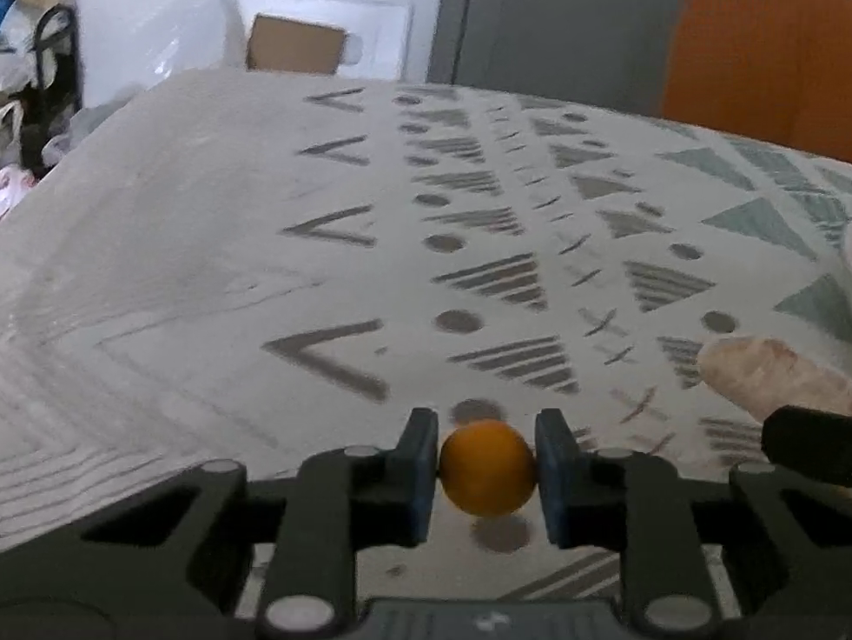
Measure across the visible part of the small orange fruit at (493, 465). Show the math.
Physical size ≈ 2.0 cm
Edges: (445, 490), (528, 448)
Size in pixels = √((528 - 445)² + (490 - 448)²) = 93 px
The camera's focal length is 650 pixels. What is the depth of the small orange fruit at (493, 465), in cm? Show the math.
Depth = focal length · physical size / size in pixels = 650 · 2.0 / 93 = 14.0 cm
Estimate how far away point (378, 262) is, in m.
0.277
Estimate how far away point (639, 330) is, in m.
0.278
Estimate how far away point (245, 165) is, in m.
0.330
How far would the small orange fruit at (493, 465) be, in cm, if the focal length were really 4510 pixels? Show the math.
Depth = focal length · physical size / size in pixels = 4510 · 2.0 / 93 = 97.0 cm
